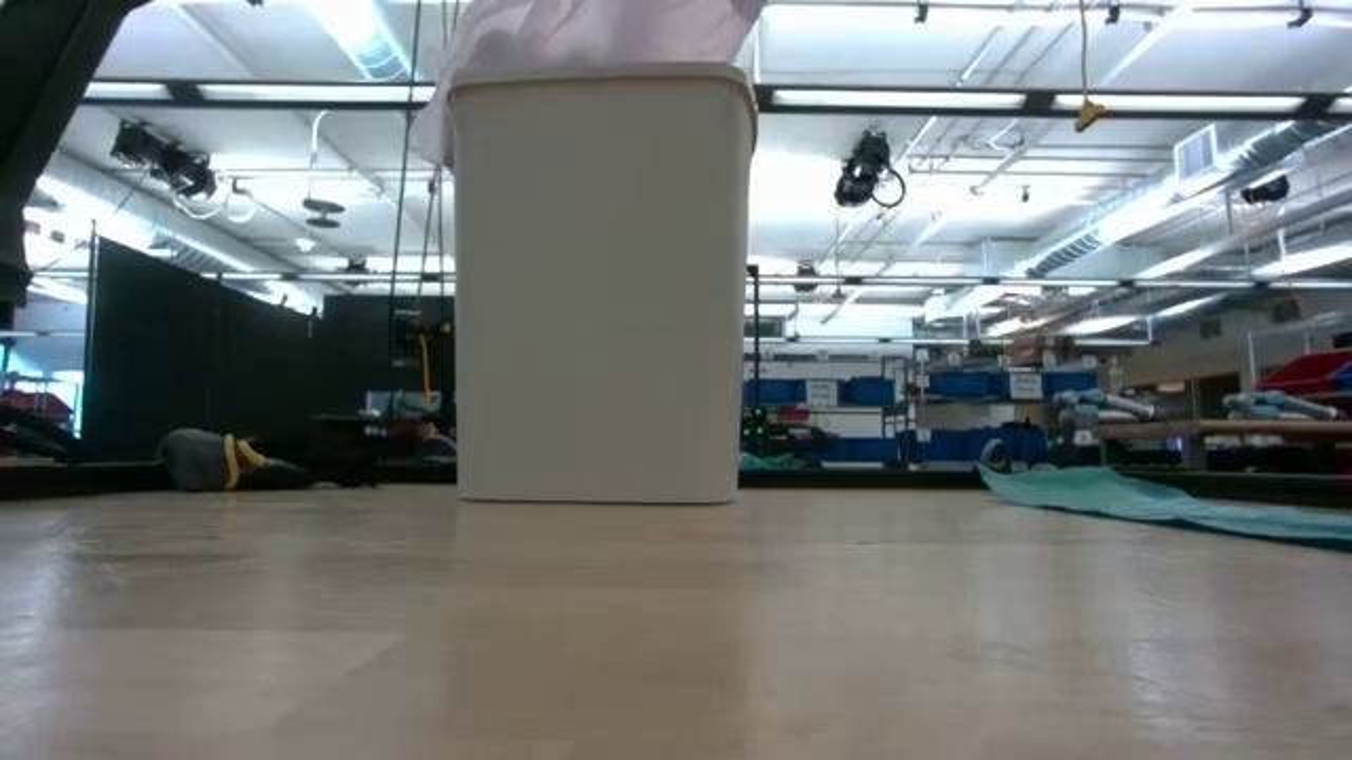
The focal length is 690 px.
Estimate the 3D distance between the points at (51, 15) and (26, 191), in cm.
10.3
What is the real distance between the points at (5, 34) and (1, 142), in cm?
6.4
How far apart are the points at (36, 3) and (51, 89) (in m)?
0.05
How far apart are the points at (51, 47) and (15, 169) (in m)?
0.07
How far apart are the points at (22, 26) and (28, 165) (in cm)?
7.8
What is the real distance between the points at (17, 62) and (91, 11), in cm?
5.2
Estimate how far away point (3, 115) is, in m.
0.39
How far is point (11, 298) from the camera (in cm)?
41.1
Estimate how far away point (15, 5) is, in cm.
39.6
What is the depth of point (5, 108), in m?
0.39
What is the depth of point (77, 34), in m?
0.41
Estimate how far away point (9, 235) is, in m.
0.39
